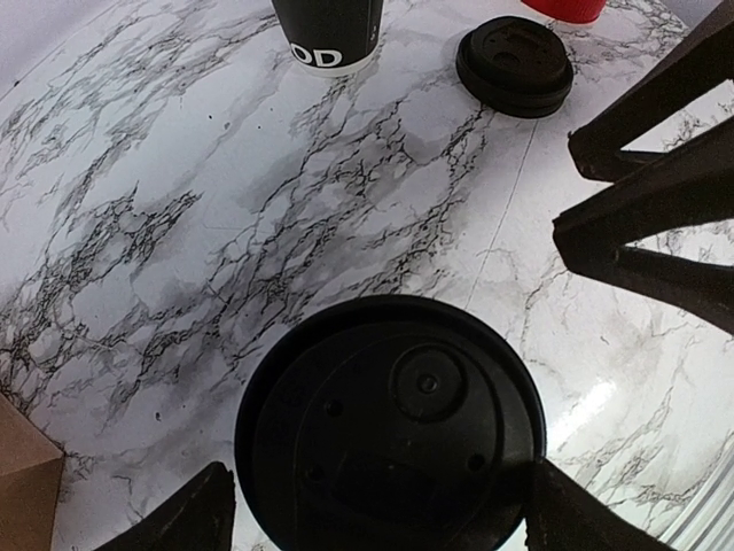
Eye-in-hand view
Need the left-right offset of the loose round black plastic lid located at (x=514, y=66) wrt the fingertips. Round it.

For the fingers to line up with the loose round black plastic lid located at (x=514, y=66), the hand should shift 0.10 meters to the right.

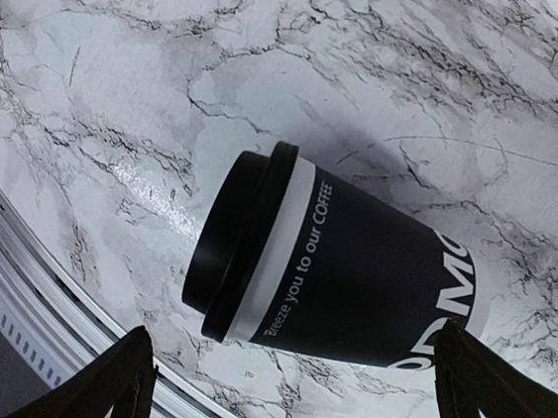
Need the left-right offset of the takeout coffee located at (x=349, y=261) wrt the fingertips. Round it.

For the fingers to line up with the takeout coffee located at (x=349, y=261), the hand should shift 0.02 meters to the right.

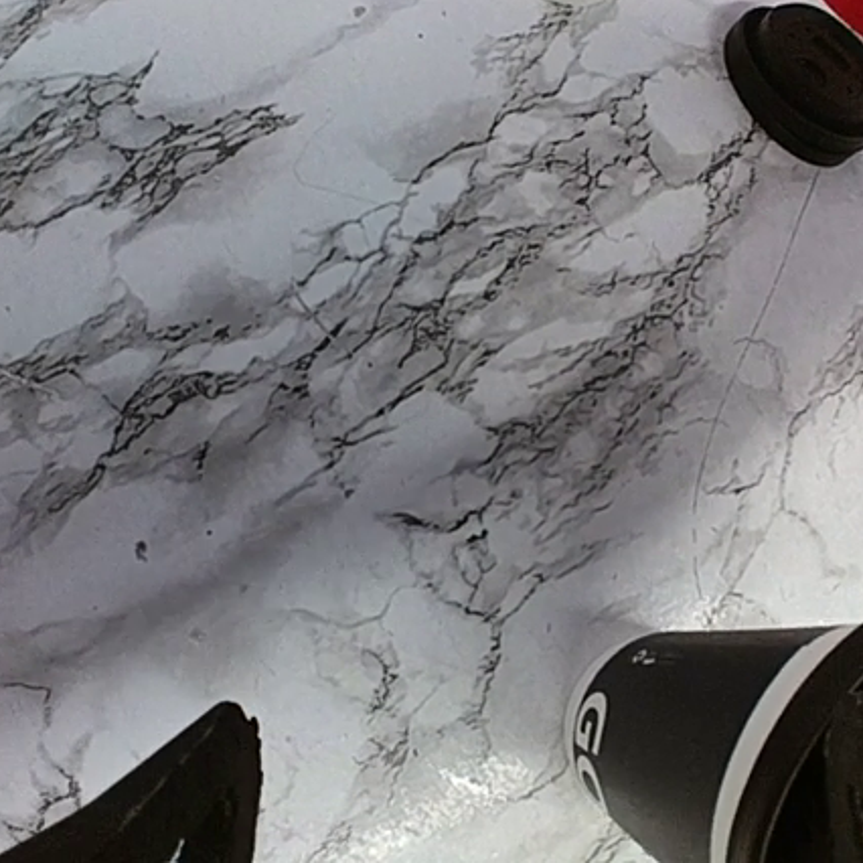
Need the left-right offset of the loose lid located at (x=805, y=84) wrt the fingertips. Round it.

For the fingers to line up with the loose lid located at (x=805, y=84), the hand should shift 0.12 meters to the right.

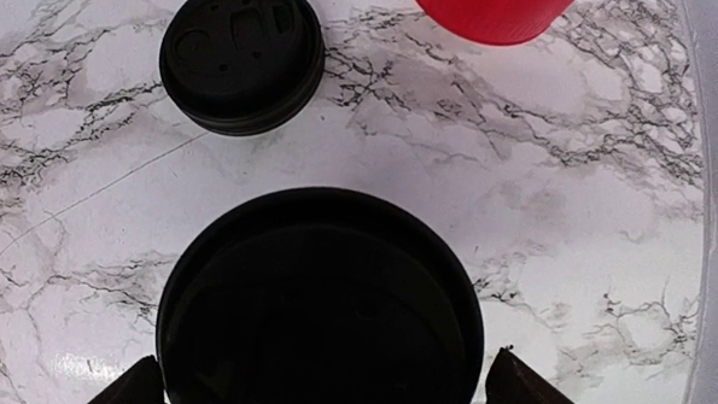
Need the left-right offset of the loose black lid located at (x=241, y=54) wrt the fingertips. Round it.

For the fingers to line up with the loose black lid located at (x=241, y=54), the hand should shift 0.04 meters to the left.

